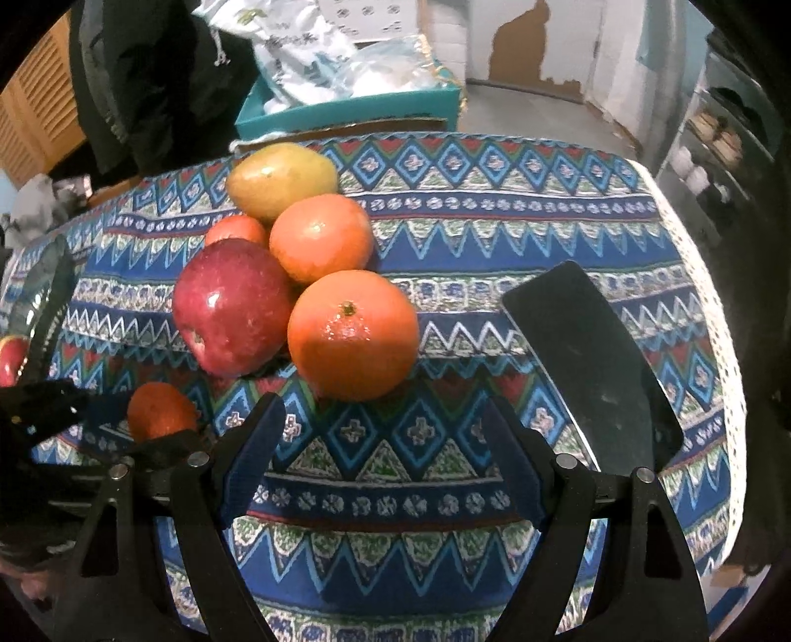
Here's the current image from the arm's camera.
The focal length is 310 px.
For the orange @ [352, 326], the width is 6.3 centimetres.
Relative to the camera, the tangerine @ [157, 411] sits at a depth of 12.6 centimetres.
